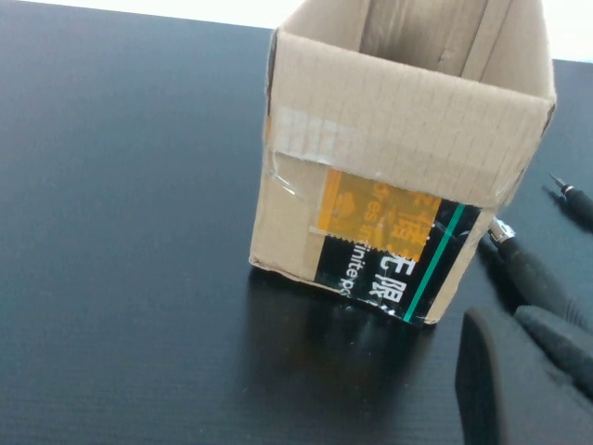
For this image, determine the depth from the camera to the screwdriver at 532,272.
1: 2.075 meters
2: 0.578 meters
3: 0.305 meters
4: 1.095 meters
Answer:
3
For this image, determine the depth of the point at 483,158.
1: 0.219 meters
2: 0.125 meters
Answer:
1
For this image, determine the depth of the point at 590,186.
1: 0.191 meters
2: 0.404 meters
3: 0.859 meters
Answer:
2
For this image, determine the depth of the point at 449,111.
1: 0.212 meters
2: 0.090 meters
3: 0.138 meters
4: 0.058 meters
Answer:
1
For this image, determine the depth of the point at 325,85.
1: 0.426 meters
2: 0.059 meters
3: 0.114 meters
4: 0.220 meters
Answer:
4
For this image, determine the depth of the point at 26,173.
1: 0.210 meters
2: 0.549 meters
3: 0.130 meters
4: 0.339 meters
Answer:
4
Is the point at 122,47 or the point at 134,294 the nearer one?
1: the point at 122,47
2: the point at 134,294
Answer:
2
